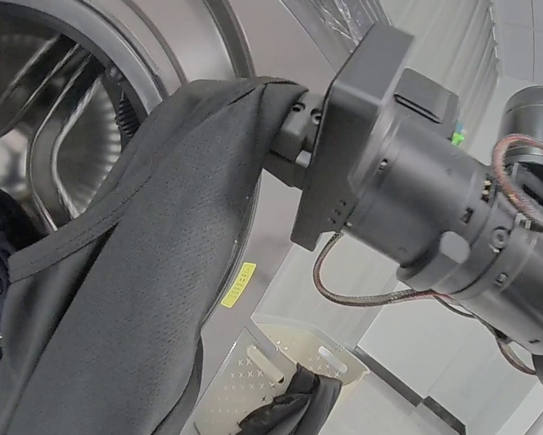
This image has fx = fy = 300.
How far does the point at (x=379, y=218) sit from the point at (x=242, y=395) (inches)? Close to 23.5 in.
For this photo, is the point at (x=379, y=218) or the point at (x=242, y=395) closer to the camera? Looks like the point at (x=379, y=218).
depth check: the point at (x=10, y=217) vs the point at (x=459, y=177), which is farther Farther: the point at (x=10, y=217)
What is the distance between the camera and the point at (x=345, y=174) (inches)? It's about 4.0 in away.
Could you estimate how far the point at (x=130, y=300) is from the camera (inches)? Roughly 4.1 in.
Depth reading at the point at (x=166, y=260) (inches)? Maybe 4.2 in.
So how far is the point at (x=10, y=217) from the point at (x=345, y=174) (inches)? Looks like 19.4 in.
